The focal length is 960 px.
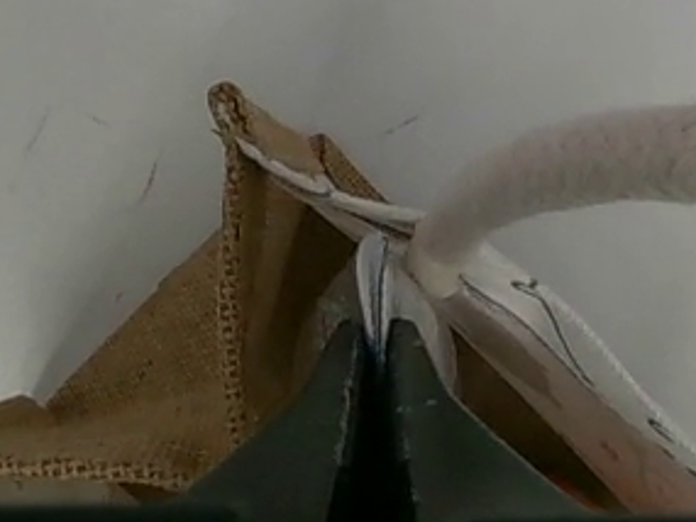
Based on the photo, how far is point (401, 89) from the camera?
0.324 metres

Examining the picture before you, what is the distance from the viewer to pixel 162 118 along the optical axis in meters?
0.323

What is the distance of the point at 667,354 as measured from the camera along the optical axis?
0.322 metres

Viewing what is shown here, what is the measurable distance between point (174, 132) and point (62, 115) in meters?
0.038

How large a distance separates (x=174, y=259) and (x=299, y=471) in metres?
0.238

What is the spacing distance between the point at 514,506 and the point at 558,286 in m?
0.249

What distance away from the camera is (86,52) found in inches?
12.74

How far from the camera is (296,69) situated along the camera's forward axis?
324mm

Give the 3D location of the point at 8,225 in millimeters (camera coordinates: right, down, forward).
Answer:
(-113, -12, 321)

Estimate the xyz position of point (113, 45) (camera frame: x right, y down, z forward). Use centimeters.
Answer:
(-7.9, -7.3, 32.4)

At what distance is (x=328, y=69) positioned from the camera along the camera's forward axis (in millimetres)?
324

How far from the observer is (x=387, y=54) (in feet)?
1.066

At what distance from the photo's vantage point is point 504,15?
1.070 ft

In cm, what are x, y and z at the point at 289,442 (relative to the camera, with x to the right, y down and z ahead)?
(-0.6, 1.8, 9.8)

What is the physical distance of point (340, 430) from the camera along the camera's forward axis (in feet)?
0.332

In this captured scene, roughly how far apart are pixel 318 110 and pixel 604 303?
11.7 cm
